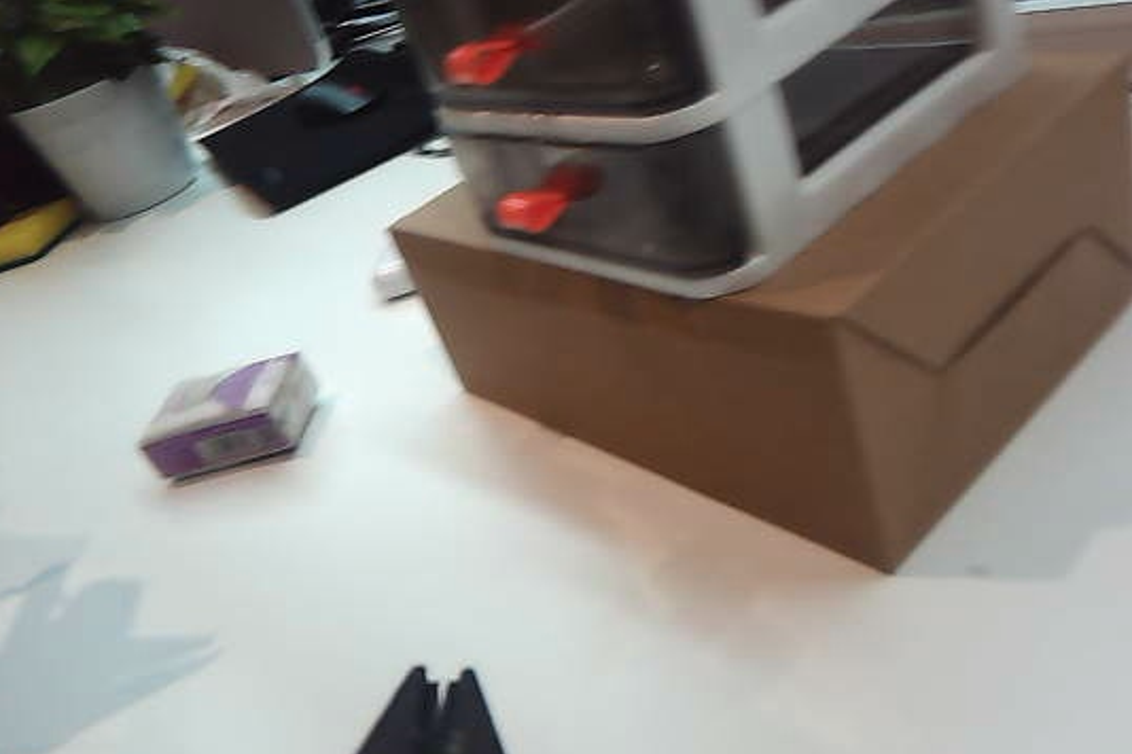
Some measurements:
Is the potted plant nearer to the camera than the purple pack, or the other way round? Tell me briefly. The purple pack is nearer.
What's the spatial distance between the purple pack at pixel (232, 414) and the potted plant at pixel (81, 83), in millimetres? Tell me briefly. ~621 millimeters
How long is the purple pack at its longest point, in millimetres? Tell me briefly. I'd say 87 millimeters.
